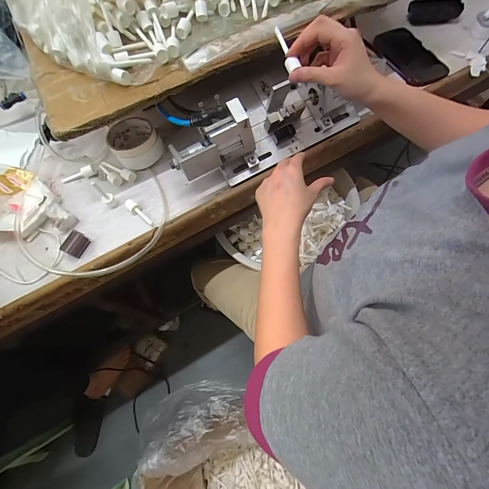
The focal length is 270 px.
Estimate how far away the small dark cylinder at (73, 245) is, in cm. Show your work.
Opposite edges: (83, 233), (68, 254)
Actual size ≈ 4.3 cm
Apparent size = √((83 - 68)² + (254 - 233)²) = 26 px
Depth = focal length · actual size / apparent size = 270 · 4.3 / 26 = 44.7 cm
